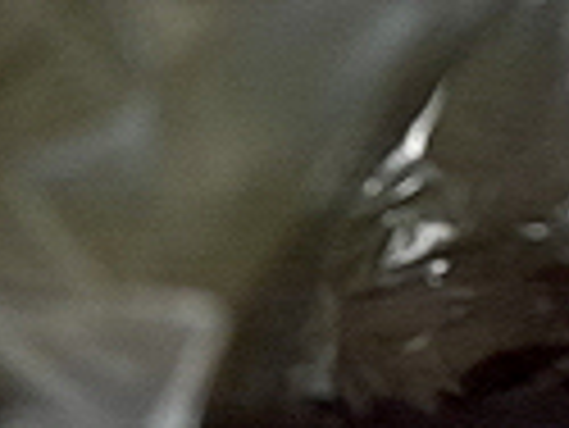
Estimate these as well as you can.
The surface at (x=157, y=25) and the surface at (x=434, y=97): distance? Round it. Estimated: 10 cm.
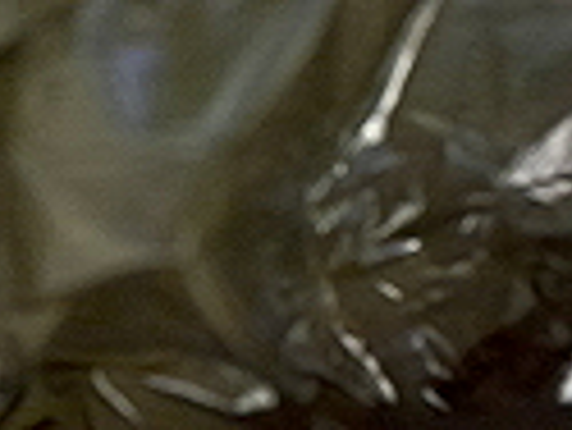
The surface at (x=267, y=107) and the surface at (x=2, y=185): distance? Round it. Estimated: 8 cm.
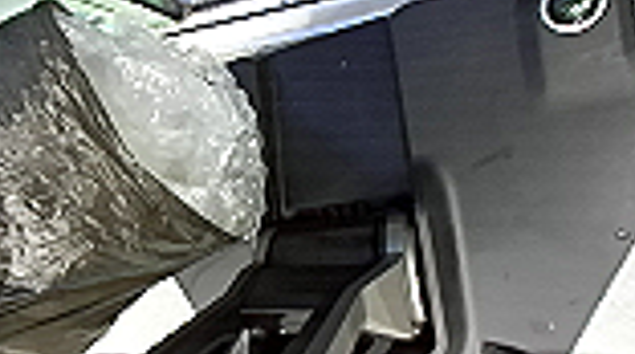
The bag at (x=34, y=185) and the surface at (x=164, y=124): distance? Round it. Estimated: 9 cm.
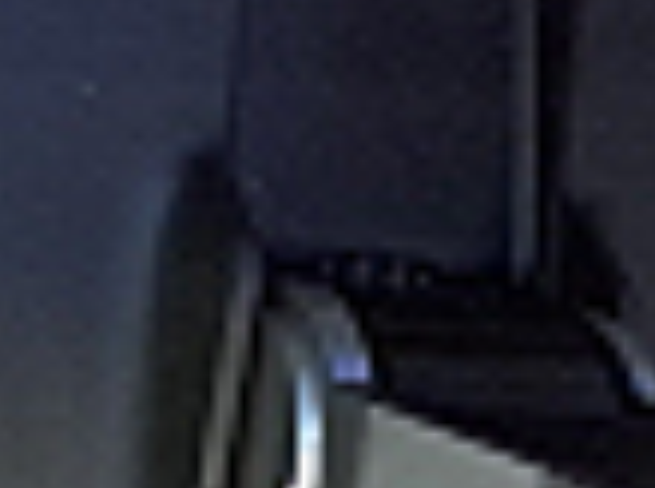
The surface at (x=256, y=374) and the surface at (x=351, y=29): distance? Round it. Estimated: 21 cm.
